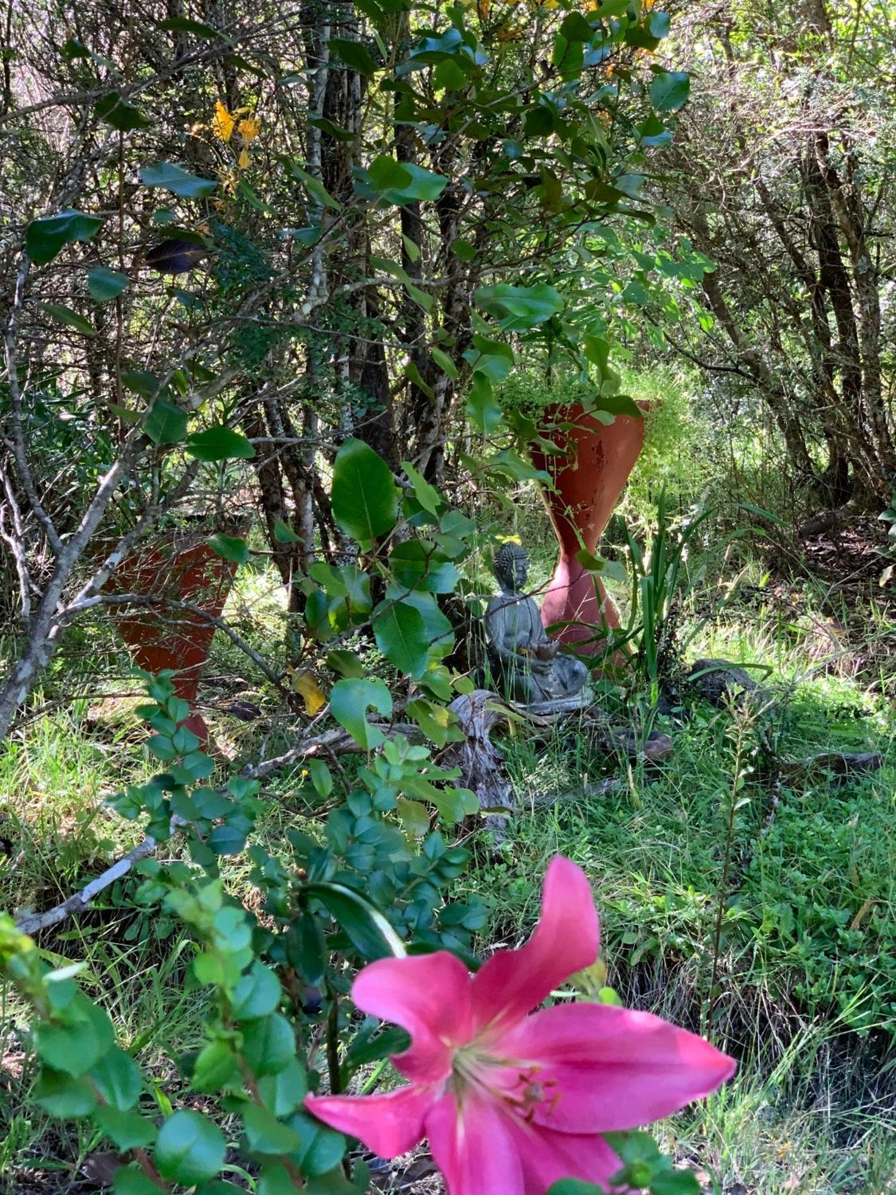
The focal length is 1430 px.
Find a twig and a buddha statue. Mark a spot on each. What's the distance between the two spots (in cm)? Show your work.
Twig: pixel (92, 886), depth ≈ 170.0 cm
Buddha statue: pixel (525, 639), depth ≈ 355.7 cm
Gap in the image plane ≈ 66.4 cm
Depth gap = 355.7 - 170.0 = 185.7 cm
Straight-line distance = √(gap in the image plane² + depth gap²) = √(66.4² + 185.7²) = 197.2 cm
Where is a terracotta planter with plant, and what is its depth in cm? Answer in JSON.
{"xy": [582, 510], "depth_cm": 405.8}
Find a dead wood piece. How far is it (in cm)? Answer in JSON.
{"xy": [480, 754], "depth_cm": 305.1}
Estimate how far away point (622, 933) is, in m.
2.60
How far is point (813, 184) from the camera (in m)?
4.88
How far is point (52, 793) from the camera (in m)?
2.87
